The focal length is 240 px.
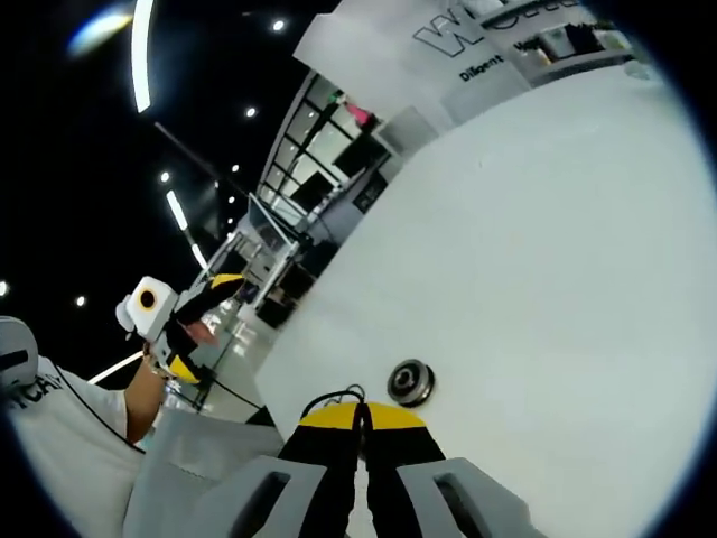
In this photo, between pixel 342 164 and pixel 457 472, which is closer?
pixel 457 472

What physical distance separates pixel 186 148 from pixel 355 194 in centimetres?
178.2

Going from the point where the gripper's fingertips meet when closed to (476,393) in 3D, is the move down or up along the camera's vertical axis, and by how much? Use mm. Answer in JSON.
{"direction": "down", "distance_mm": 22}

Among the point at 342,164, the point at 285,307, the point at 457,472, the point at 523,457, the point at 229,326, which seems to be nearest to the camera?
the point at 457,472

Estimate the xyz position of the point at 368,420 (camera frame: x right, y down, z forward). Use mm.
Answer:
(3, 56, 86)

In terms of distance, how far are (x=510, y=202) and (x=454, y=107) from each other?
1012 millimetres

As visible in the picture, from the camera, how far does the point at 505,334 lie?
16.7 centimetres

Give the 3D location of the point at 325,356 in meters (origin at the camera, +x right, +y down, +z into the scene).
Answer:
(-0.058, 0.116, 0.367)

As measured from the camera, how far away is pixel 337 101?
8.660ft

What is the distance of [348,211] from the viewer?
2167mm

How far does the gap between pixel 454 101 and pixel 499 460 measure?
131.0cm

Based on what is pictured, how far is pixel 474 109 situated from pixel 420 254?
1035 millimetres

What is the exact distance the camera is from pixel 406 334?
26.4 centimetres

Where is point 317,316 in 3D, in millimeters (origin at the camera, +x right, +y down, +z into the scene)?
(-97, 70, 516)

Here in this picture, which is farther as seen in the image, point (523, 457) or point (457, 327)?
point (457, 327)

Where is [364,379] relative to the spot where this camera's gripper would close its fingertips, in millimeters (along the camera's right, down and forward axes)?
(0, 49, 138)

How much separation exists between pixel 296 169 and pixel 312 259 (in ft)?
7.587

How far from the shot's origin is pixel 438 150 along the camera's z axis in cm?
73.3

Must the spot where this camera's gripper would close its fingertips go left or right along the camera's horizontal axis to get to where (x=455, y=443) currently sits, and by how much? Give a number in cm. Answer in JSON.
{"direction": "right", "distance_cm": 6.5}

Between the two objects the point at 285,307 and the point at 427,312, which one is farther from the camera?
the point at 285,307

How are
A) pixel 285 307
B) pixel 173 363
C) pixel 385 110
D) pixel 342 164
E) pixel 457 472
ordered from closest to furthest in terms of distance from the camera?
pixel 457 472 < pixel 173 363 < pixel 385 110 < pixel 342 164 < pixel 285 307

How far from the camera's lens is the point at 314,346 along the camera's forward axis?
0.423m

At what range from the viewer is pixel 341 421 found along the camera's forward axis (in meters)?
0.081

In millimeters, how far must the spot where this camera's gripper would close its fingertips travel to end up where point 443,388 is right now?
90

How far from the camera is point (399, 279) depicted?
0.358 meters

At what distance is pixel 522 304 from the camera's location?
0.559ft

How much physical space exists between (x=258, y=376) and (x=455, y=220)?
587mm
